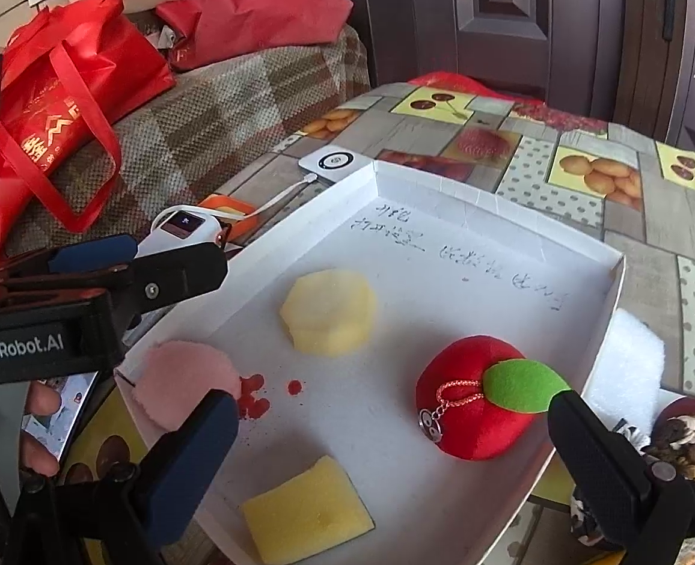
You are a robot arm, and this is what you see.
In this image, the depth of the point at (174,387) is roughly 213 millimetres.
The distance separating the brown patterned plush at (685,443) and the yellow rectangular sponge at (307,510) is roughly 226 millimetres.
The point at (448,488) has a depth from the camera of 177 millimetres.
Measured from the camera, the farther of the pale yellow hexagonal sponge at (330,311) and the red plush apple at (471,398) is the pale yellow hexagonal sponge.
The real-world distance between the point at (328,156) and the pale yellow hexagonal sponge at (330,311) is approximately 253 millimetres.
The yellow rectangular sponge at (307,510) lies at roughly 159 millimetres from the camera.
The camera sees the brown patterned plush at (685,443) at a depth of 138 millimetres.
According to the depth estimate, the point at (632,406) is 160 millimetres from the camera.
